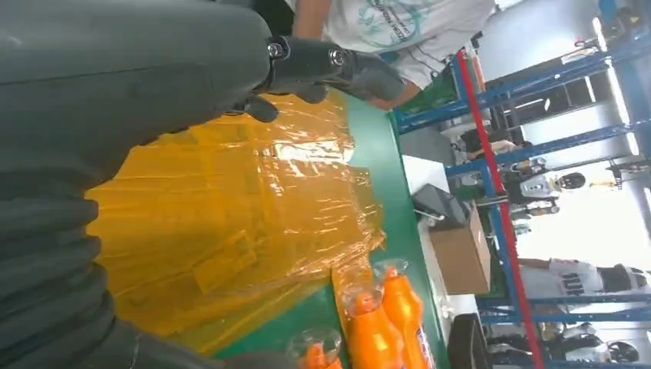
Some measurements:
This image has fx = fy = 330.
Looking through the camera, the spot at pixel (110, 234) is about 9.1 inches away.
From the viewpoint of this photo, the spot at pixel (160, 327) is 9.7 inches away.
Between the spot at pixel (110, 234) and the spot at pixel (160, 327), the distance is 3.1 inches.
